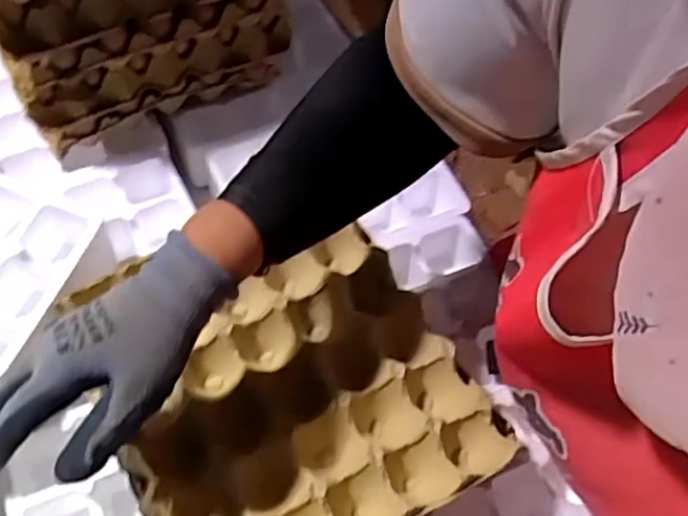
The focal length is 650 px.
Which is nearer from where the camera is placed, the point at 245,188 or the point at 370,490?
the point at 245,188

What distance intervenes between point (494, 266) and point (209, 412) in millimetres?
333

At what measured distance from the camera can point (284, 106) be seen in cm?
77.3

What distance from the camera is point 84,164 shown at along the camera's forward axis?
0.691 meters

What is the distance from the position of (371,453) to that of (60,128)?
0.464 m

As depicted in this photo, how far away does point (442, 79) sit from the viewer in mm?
368

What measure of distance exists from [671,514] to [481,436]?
22.9cm

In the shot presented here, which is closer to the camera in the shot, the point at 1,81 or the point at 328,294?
the point at 328,294

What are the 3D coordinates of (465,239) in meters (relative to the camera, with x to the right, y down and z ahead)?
(0.125, -0.018, 0.699)

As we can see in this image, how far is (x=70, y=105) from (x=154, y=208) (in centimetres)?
13.5

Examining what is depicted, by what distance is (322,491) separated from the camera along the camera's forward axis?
454mm

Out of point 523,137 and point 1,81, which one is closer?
point 523,137

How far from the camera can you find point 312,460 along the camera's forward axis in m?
0.513

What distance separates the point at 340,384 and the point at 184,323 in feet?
0.763

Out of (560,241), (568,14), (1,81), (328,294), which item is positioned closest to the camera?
(568,14)

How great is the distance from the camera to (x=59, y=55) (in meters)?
0.592

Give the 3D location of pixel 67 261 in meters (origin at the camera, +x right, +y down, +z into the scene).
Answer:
(-0.258, 0.004, 0.581)

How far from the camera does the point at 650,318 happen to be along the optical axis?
8.95 inches

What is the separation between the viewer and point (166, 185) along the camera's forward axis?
0.686 meters

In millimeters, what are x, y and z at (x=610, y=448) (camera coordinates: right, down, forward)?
(127, 92, 320)

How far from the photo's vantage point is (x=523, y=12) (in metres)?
0.287

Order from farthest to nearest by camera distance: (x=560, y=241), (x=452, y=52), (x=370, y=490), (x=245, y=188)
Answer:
(x=370, y=490), (x=245, y=188), (x=452, y=52), (x=560, y=241)

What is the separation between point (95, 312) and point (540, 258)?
25.0cm
